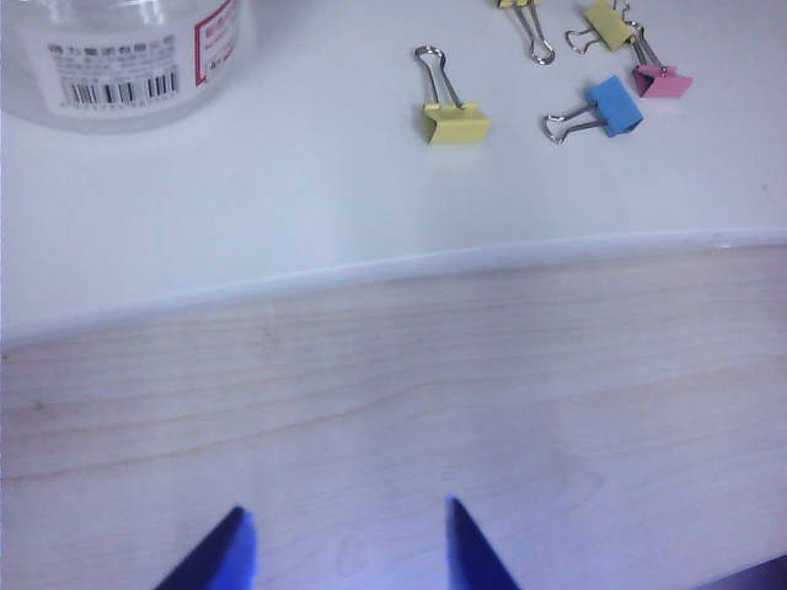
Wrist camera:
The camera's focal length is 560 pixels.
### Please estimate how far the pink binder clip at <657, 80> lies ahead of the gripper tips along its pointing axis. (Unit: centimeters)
22.5 cm more.

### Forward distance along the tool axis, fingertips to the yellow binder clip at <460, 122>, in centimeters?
About 16.6 cm.

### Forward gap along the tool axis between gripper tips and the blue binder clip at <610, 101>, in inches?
I'd say 8.2 in.

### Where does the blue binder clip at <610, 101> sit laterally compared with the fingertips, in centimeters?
Approximately 10.3 cm right.

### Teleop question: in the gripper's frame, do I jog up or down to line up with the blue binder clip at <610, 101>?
Move the gripper up.

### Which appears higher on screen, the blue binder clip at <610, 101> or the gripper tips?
The blue binder clip at <610, 101> is higher in the picture.

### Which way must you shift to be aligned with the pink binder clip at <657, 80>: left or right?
Right for the pink binder clip at <657, 80>.

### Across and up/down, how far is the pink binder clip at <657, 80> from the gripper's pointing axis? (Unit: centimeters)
You'd move 13.0 cm right and 3.9 cm up.

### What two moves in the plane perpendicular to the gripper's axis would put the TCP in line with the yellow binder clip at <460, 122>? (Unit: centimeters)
Shift 3.0 cm right and 3.2 cm up.

